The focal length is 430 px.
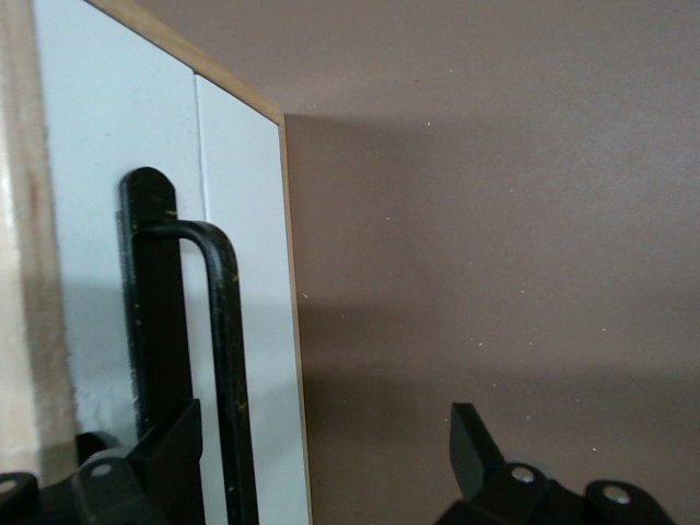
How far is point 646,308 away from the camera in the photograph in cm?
26.3

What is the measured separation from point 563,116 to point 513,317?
13.3 centimetres

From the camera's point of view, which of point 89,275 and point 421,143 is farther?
point 421,143

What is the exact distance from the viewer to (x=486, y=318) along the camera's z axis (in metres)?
0.287

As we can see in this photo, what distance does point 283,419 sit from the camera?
0.282 m

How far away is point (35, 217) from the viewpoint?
0.379 ft

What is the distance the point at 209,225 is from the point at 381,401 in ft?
0.669

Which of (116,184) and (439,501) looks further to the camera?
(439,501)

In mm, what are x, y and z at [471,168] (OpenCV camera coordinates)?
(79, -66, 283)

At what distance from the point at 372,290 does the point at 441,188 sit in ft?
0.280

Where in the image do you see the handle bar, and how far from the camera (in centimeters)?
[224, 362], 15.4 centimeters

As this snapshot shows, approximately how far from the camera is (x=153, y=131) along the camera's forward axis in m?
0.164

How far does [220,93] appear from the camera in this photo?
0.218m

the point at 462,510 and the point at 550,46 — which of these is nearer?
the point at 462,510

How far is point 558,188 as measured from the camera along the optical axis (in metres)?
0.271

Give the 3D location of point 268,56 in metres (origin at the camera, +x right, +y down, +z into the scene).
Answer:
(-0.063, -0.156, 0.311)

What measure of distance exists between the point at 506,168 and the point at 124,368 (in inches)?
9.64

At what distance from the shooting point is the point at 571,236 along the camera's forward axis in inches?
10.68
